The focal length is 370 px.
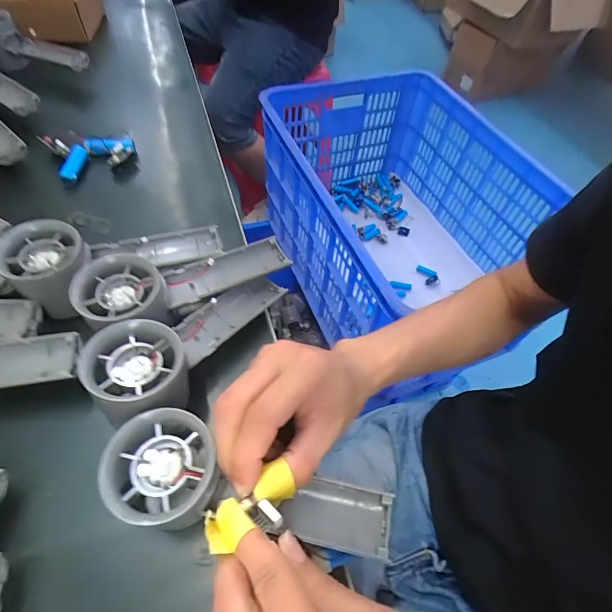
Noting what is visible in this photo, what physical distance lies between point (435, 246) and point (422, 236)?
0.041 meters

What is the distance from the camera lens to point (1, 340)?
0.832 feet

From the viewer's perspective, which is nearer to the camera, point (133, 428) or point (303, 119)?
point (133, 428)

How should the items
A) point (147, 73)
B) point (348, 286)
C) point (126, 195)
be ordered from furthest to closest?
point (147, 73), point (348, 286), point (126, 195)

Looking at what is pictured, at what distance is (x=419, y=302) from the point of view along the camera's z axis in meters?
0.804

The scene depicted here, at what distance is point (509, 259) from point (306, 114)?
0.520 m

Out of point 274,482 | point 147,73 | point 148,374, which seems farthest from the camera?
point 147,73

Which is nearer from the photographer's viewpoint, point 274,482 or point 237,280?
point 274,482

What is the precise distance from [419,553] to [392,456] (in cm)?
8.8

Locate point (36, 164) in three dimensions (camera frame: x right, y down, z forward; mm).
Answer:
(-323, -170, 443)

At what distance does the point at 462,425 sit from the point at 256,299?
25.1 centimetres

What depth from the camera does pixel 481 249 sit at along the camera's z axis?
809mm

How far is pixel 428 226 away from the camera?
3.016 ft

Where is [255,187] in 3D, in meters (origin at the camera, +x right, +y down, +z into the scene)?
(-0.161, -0.378, 1.180)

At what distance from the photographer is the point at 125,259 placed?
27.1cm

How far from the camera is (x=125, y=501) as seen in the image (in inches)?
7.54

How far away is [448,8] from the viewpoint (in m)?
2.164

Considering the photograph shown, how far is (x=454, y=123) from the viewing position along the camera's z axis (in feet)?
2.575

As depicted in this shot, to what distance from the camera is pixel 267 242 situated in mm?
321

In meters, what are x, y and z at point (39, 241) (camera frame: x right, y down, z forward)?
(-0.203, -0.049, 0.281)

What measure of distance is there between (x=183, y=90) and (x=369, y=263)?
1.062 feet

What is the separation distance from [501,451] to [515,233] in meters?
0.517

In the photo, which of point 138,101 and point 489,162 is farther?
point 138,101
